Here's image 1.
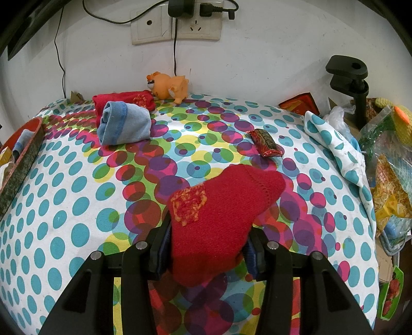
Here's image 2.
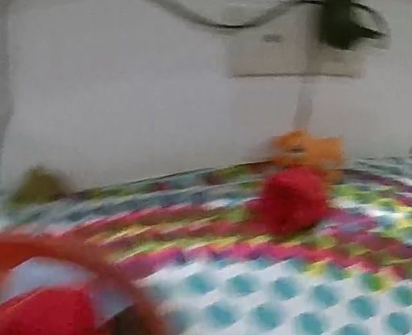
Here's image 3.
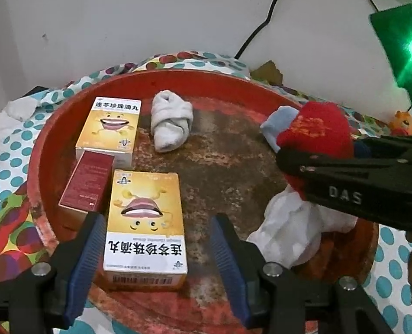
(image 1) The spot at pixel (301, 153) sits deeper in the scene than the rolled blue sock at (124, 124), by 29 millimetres.
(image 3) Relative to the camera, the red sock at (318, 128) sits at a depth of 187 millimetres.
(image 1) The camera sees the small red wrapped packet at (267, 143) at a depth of 164 millimetres.
